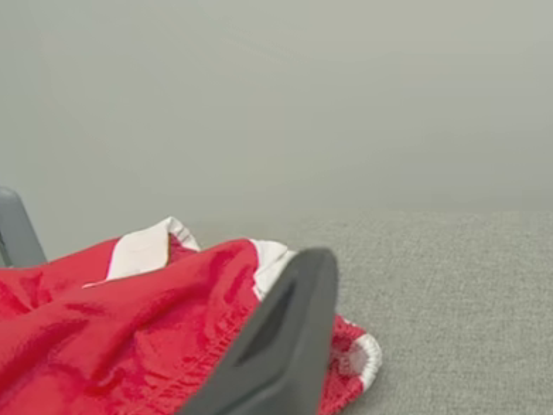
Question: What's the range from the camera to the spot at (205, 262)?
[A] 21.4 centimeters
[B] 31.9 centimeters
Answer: [B] 31.9 centimeters

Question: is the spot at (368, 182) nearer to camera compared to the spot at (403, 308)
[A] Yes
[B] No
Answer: [B] No

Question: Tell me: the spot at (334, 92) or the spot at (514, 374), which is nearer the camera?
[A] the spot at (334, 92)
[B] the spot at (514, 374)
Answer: [B] the spot at (514, 374)

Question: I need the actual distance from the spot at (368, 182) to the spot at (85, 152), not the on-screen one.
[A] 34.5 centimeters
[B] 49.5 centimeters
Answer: [A] 34.5 centimeters

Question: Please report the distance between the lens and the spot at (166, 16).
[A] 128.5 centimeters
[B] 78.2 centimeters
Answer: [B] 78.2 centimeters

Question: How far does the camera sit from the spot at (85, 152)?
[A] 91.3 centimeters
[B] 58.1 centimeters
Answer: [A] 91.3 centimeters

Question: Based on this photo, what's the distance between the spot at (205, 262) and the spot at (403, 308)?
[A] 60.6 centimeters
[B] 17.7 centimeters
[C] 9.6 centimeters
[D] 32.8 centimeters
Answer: [C] 9.6 centimeters

